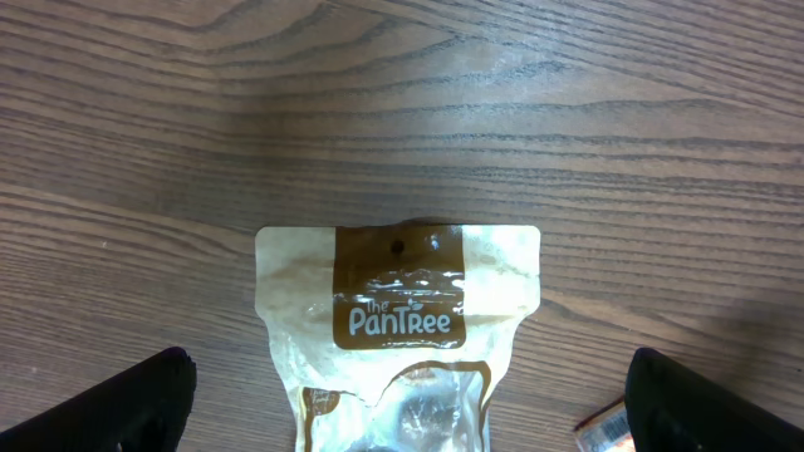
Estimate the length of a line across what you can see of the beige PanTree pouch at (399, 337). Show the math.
Physical size ≈ 13.7 cm
Edge pixels: (269, 337), (513, 337)
Apparent size = 513 - 269 = 244 px
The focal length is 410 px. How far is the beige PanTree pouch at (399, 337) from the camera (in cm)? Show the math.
Depth = focal length × physical size / apparent size = 410 × 13.7 / 244 = 23.0 cm
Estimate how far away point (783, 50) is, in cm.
19.9
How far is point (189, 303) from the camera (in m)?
0.24
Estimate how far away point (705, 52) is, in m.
0.20
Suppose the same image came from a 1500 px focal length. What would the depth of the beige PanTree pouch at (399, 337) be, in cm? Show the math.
Depth = focal length × physical size / apparent size = 1500 × 13.7 / 244 = 84.2 cm
